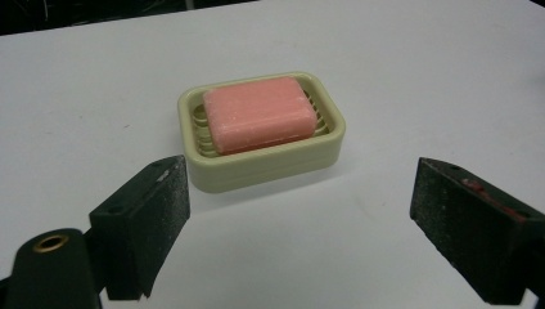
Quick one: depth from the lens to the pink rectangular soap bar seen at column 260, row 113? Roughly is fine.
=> Somewhere near 20 centimeters.
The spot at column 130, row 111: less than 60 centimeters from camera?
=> yep
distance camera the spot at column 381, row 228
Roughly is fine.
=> Roughly 20 centimeters.
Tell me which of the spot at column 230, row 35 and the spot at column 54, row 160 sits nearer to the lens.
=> That would be the spot at column 54, row 160.
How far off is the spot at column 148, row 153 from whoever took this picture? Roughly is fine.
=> The depth is 23 centimeters.
